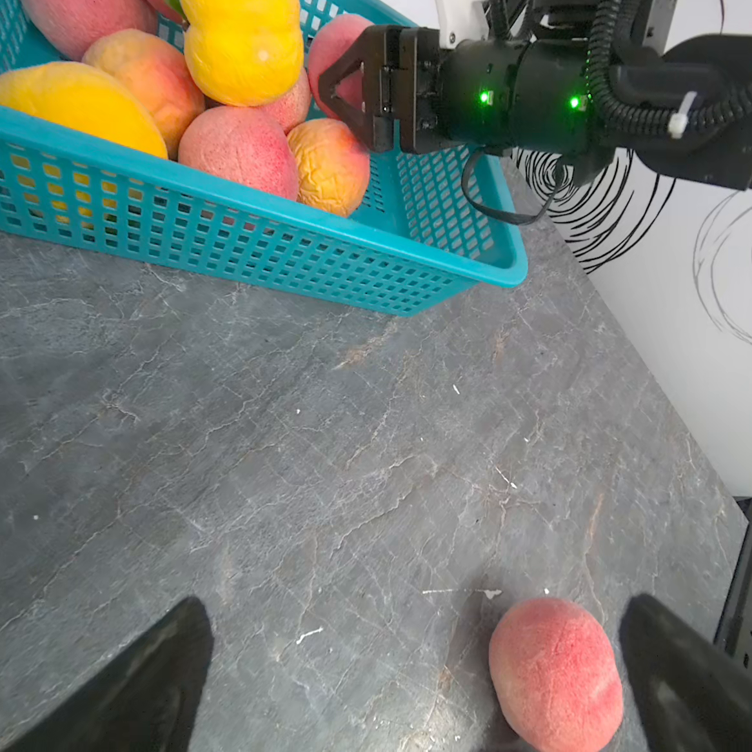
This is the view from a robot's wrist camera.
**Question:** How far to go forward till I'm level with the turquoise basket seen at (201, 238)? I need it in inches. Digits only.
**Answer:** 7.6

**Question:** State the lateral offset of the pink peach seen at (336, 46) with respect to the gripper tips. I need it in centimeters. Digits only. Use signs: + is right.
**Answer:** -5.7

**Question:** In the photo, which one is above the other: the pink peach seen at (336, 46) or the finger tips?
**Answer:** the pink peach seen at (336, 46)

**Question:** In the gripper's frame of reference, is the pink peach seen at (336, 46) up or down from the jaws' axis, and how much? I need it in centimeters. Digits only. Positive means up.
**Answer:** 14.3

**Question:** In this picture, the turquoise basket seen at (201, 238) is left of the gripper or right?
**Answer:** left

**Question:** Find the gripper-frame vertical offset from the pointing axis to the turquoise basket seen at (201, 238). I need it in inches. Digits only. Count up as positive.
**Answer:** 1.5

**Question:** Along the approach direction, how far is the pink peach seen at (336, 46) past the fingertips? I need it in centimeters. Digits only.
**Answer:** 32.2

